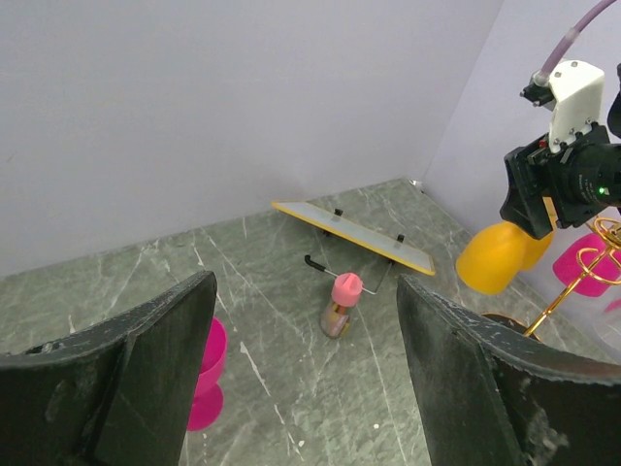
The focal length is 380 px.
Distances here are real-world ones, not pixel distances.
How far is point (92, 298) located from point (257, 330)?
272 mm

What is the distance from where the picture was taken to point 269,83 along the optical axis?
24.74 inches

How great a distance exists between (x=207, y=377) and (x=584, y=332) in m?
0.765

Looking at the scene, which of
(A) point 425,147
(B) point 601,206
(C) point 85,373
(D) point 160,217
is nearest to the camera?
(C) point 85,373

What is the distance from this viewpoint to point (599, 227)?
0.474 meters

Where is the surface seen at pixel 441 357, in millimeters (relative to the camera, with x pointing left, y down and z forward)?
(-37, 34, 105)

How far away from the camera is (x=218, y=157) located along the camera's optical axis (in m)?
0.678

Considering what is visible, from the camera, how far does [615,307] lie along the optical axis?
0.709 meters

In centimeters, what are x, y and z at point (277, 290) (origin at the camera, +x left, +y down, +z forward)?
(5.8, 9.9, 68.4)

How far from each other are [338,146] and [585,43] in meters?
0.471

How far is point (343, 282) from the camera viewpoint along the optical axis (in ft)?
1.820

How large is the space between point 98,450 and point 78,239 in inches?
26.44

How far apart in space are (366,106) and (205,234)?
41.5cm

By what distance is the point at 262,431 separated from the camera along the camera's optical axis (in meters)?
0.510

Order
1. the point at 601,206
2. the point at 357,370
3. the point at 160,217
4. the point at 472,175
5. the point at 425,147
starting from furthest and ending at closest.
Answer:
the point at 425,147 → the point at 472,175 → the point at 160,217 → the point at 357,370 → the point at 601,206

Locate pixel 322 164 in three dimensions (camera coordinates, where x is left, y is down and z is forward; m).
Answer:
(-0.029, -0.155, 0.830)

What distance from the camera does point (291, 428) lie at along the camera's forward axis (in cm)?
51.9

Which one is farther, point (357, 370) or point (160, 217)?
point (160, 217)

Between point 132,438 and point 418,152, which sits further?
point 418,152

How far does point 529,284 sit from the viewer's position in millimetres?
846

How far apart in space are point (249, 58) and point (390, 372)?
0.538 meters

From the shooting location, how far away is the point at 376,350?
63.0 centimetres
